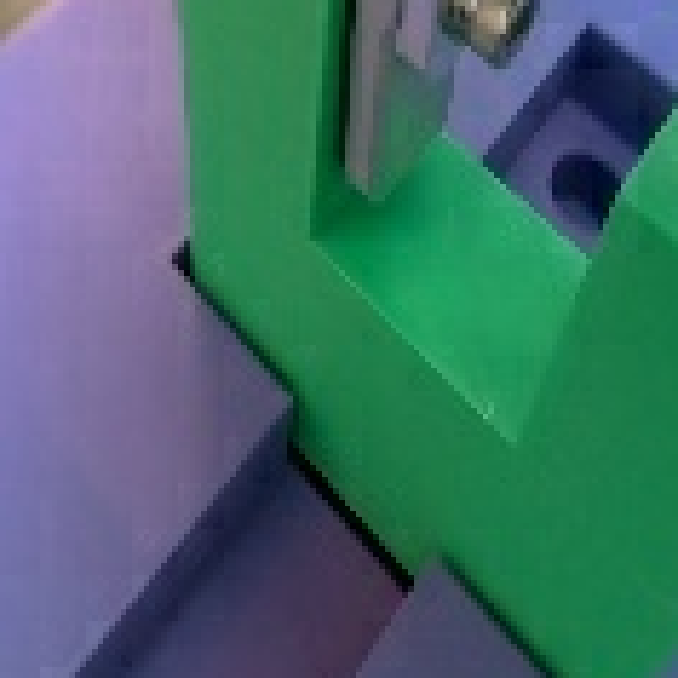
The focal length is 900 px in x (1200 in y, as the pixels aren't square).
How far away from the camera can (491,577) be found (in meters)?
0.16

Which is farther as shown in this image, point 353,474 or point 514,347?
point 353,474

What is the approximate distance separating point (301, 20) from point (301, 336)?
5.5cm

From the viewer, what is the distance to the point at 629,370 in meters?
0.11

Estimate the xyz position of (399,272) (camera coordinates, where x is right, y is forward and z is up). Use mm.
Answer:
(10, 149, 8)

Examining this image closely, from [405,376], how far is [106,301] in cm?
6.5

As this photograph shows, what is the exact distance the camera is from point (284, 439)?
18.0 centimetres

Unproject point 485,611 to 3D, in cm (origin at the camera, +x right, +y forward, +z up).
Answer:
(2.5, 16.4, -3.6)

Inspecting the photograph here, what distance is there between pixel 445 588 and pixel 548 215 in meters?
0.09

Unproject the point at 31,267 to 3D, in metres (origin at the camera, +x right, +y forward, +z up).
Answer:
(-0.063, 0.178, 0.011)

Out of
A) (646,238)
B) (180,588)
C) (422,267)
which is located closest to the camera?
(646,238)

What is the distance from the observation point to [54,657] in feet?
0.49

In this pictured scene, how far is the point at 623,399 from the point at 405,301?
0.133 feet

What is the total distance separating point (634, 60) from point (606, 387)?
12.2 centimetres

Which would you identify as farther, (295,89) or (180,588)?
(180,588)

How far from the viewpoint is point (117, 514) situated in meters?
0.16

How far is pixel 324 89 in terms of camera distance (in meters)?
0.13

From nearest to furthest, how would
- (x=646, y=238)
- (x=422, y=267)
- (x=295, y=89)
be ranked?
(x=646, y=238), (x=295, y=89), (x=422, y=267)

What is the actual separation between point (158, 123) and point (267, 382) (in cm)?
5.5

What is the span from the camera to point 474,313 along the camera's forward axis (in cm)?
14.6

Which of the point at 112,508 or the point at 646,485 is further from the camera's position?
the point at 112,508

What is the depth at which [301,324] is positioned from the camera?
16.4 centimetres

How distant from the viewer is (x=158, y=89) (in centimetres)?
20.0
